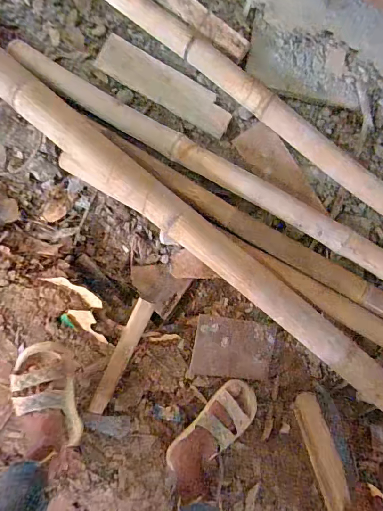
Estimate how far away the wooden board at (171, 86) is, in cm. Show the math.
Edges: (101, 49), (229, 124)
Real size ≈ 36.7 cm
Size in the image = √((229 − 101)² + (124 − 49)²) = 148 px
Focal length ≈ 360 px
Depth = focal length × real size / size in the image = 360 × 36.7 / 148 = 89.3 cm
